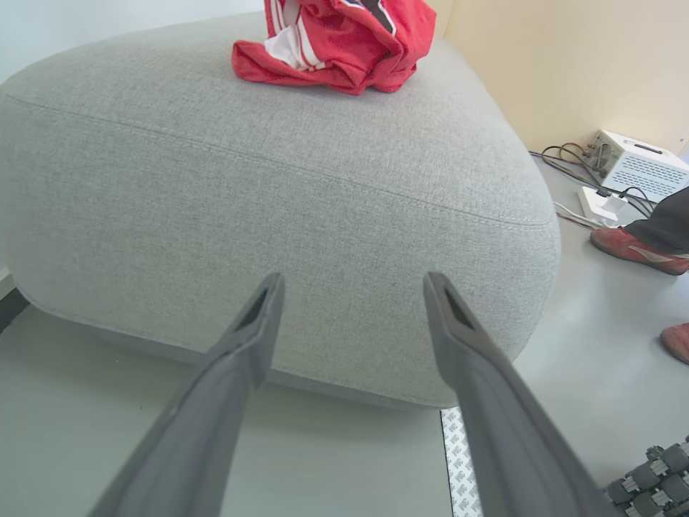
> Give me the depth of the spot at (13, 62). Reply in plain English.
It's about 377 mm away.
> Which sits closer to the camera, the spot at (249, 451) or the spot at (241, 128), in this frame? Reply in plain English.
The spot at (241, 128), by the look of it.
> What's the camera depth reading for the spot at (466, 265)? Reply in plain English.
282 mm from the camera.
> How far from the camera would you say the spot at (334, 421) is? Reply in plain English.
451 mm.
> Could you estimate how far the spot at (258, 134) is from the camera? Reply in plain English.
277 mm or so.
